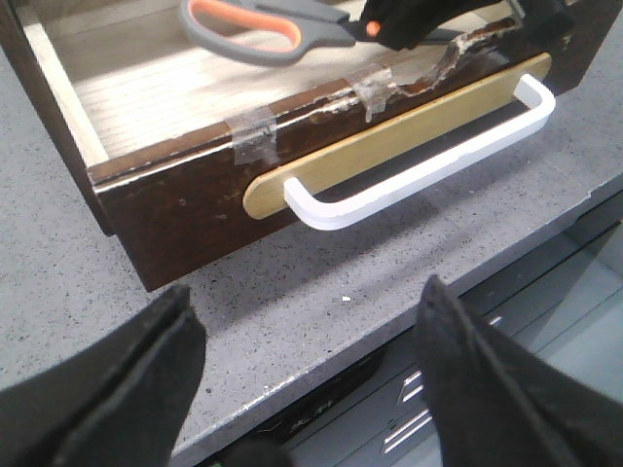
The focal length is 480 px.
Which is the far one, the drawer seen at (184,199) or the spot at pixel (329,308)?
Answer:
spot at pixel (329,308)
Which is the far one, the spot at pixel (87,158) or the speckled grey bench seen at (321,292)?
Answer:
speckled grey bench seen at (321,292)
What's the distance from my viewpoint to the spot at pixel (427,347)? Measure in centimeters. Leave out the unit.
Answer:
10.7
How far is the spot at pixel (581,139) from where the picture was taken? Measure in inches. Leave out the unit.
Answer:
17.8
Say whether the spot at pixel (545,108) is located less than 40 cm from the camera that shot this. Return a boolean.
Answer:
True
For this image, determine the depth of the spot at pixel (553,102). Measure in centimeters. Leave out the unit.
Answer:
26.3
